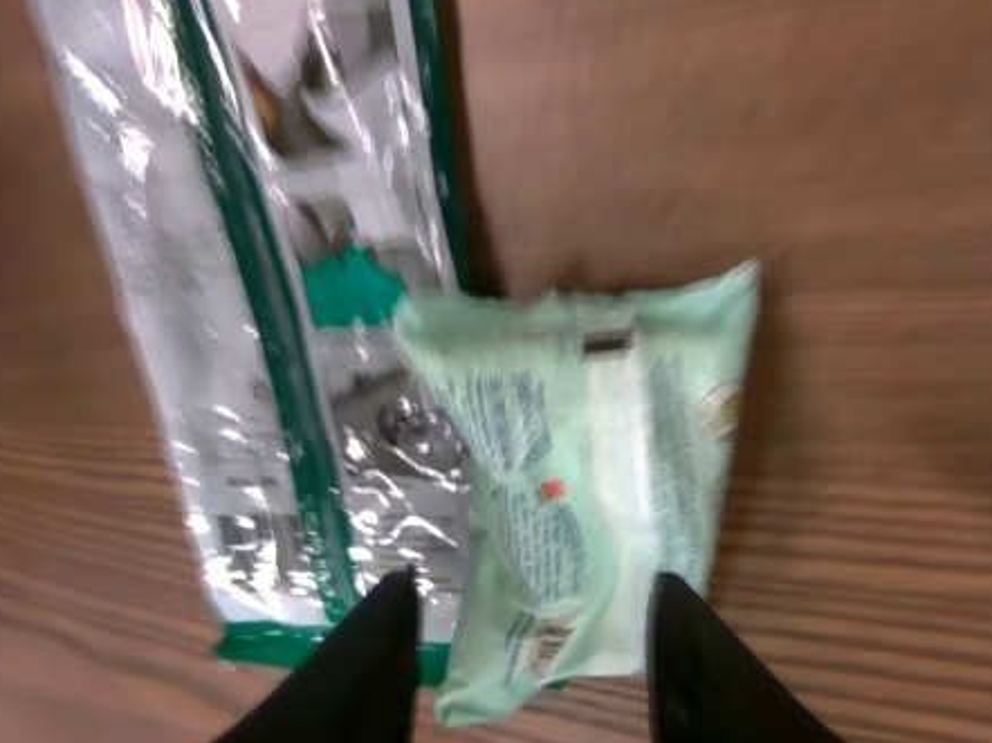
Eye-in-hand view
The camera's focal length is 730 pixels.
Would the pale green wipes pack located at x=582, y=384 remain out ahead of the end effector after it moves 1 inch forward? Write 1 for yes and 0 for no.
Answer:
1
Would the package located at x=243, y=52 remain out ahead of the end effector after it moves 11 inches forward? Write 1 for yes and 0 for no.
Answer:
0
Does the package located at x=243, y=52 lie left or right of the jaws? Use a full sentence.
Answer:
To reach the package located at x=243, y=52, the hand has to go left.
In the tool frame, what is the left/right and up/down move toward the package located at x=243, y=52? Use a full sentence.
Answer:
To line the gripper up with the package located at x=243, y=52 in its own frame, it should move 3.0 inches left and 2.4 inches up.
